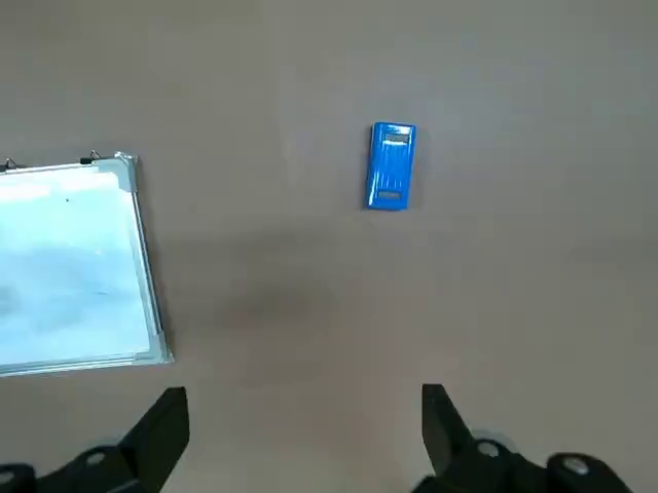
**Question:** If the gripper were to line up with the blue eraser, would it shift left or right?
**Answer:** Right

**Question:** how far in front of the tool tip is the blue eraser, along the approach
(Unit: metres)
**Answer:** 0.366 m

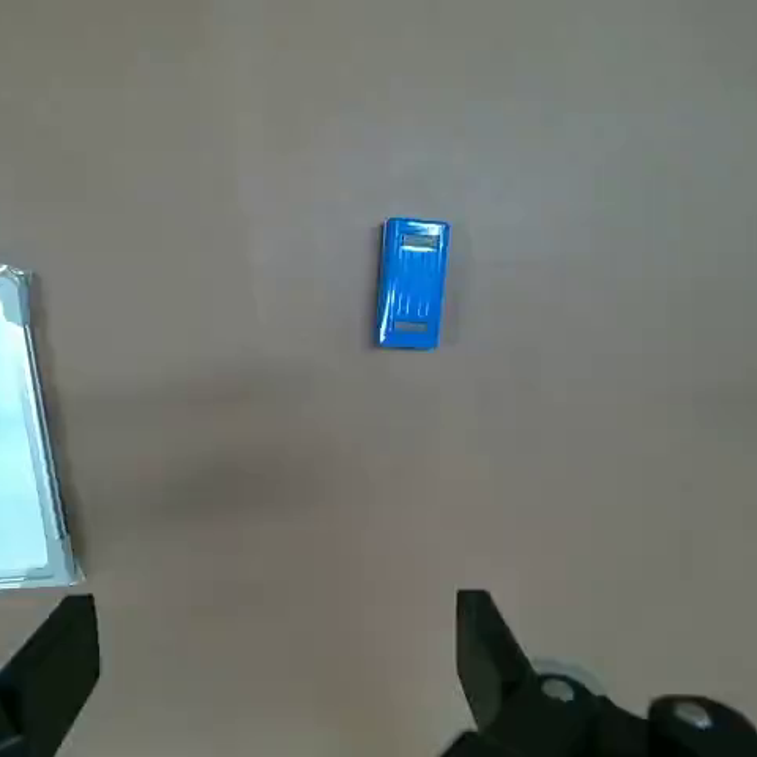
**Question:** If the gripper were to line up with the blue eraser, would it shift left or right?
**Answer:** Right

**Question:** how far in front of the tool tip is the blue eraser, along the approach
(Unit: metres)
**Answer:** 0.375 m

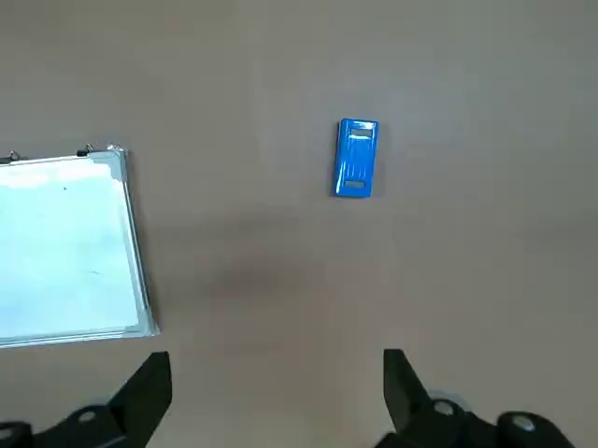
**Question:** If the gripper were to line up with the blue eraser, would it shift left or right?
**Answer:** Right

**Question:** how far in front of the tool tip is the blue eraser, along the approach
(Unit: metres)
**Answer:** 0.371 m

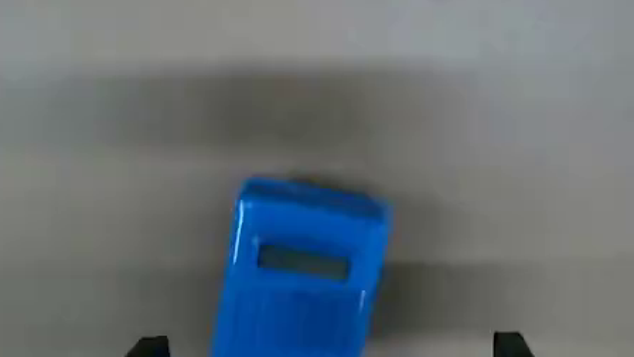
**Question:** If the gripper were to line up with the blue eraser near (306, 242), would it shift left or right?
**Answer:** Left

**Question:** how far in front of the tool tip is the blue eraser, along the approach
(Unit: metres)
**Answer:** 0.025 m

